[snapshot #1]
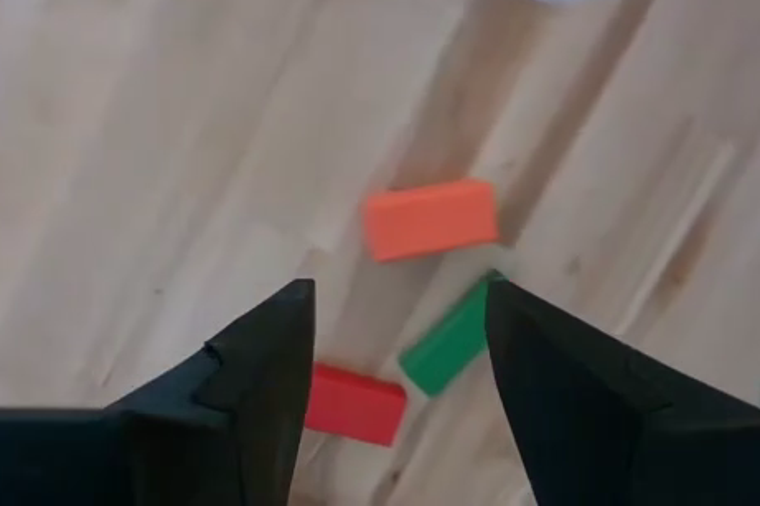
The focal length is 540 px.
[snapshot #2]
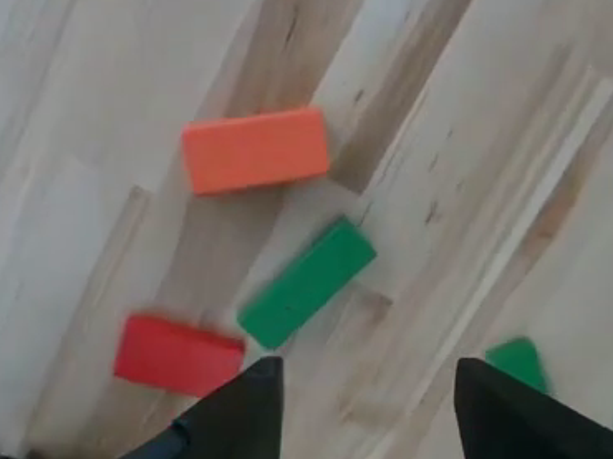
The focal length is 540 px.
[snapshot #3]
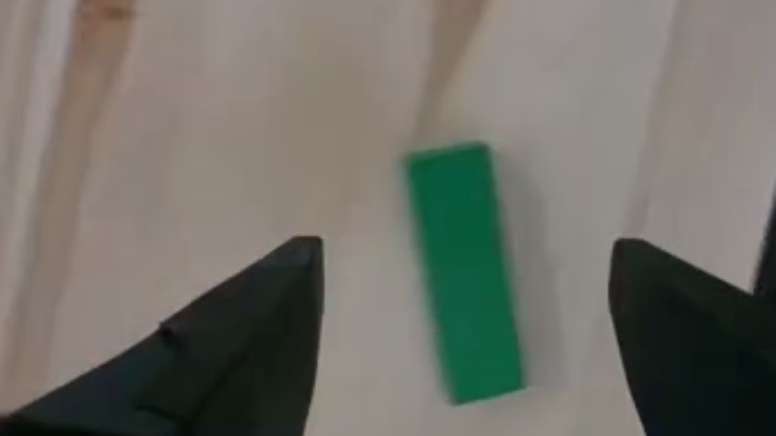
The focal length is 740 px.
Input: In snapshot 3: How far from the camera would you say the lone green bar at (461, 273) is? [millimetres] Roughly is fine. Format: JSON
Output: {"value_mm": 222}
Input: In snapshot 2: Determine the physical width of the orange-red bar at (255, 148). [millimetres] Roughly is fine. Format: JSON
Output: {"value_mm": 30}
